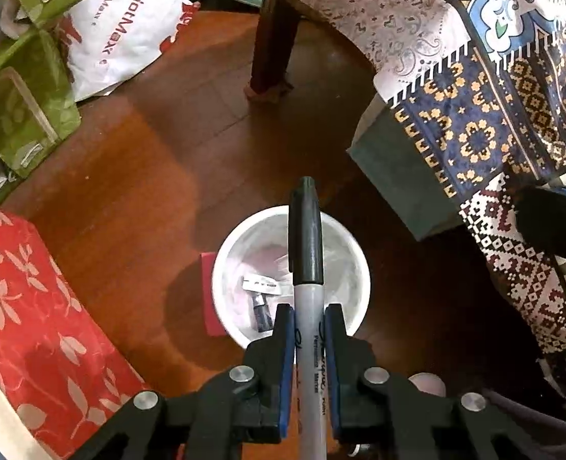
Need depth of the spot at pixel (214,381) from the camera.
roughly 7.6cm
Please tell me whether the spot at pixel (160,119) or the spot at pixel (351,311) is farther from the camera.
the spot at pixel (160,119)
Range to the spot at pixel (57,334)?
roughly 31.5cm
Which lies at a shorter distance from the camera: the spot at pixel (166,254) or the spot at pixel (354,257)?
the spot at pixel (354,257)
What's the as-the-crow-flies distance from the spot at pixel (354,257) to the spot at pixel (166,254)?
roughly 32.9cm
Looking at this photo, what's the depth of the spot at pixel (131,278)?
roughly 50.3cm
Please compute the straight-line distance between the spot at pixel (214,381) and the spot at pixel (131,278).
roughly 49.6cm
